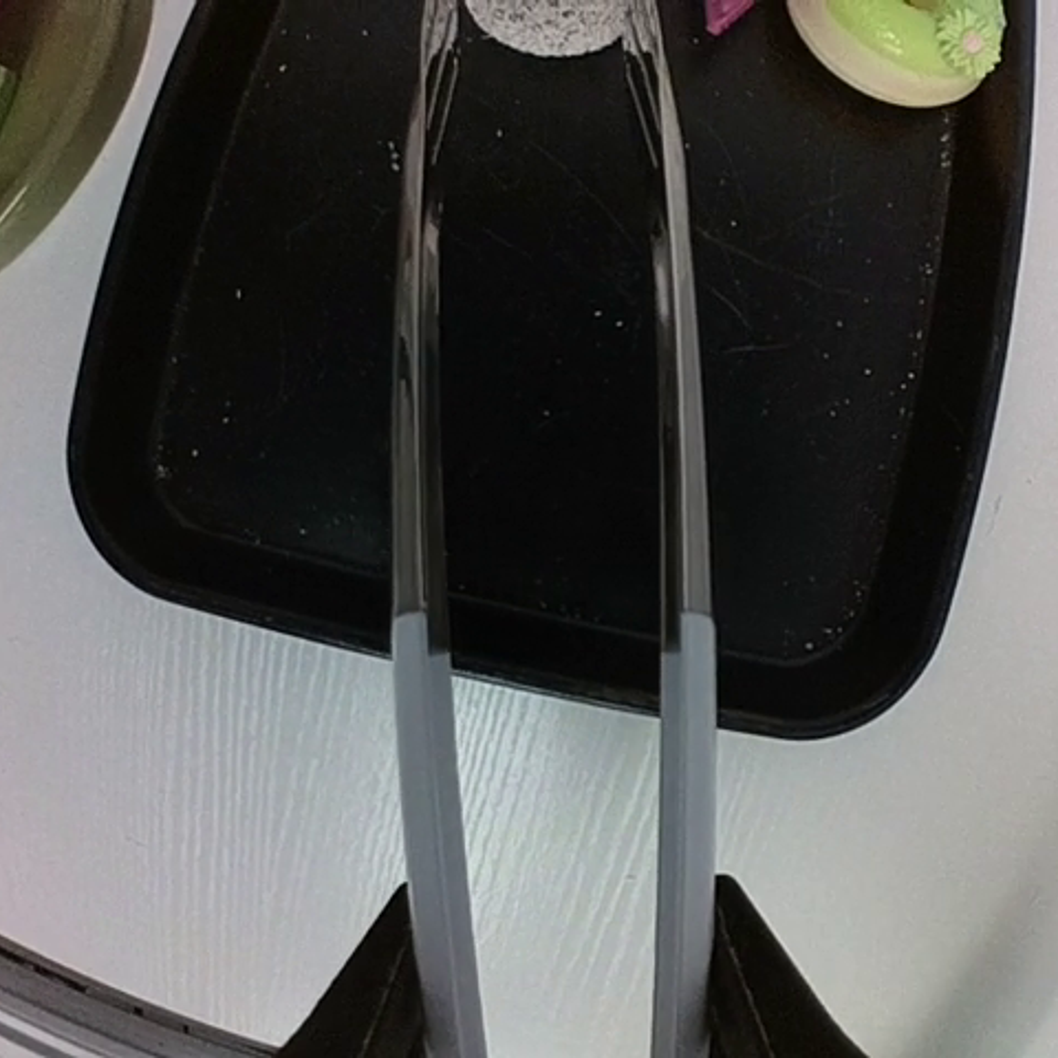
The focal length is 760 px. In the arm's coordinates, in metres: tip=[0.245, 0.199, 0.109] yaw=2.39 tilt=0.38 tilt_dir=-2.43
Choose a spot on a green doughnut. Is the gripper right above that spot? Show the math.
Green doughnut: at (902, 40)
Going straight down, the gripper lands at: (552, 709)
Gap right in the image: about 0.098 m
Gap up in the image: about 0.178 m
Image right, in the arm's axes = (cos(yaw), sin(yaw)) = (cos(2.39), sin(2.39)) = (-0.731, 0.683)
Image up, in the arm's axes = (-sin(yaw), cos(yaw)) = (-0.683, -0.731)
Move = gap right * image right + gap up * image up = 0.098 * (-0.731, 0.683) + 0.178 * (-0.683, -0.731) = (-0.193, -0.063) m
New position = tip + move = (0.245, 0.199) + (-0.193, -0.063) = (0.052, 0.136) m
Distance to move = sqrt((-0.193)^2 + (-0.063)^2) = 0.203 m
Lined up (within 0.02 m)? 0.203 >= 0.02, so no
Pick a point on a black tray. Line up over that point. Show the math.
Black tray: at (810, 397)
Going straight down, the gripper lands at: (552, 709)
Gap right in the image: about 0.073 m
Gap up in the image: about 0.078 m
Image right, in the arm's axes = (cos(yaw), sin(yaw)) = (cos(2.39), sin(2.39)) = (-0.731, 0.683)
Image up, in the arm's axes = (-sin(yaw), cos(yaw)) = (-0.683, -0.731)
Move = gap right * image right + gap up * image up = 0.073 * (-0.731, 0.683) + 0.078 * (-0.683, -0.731) = (-0.107, -0.007) m
New position = tip + move = (0.245, 0.199) + (-0.107, -0.007) = (0.138, 0.192) m
Distance to move = sqrt((-0.107)^2 + (-0.007)^2) = 0.107 m
Lined up already (within 0.02 m)? 0.107 >= 0.02, so no
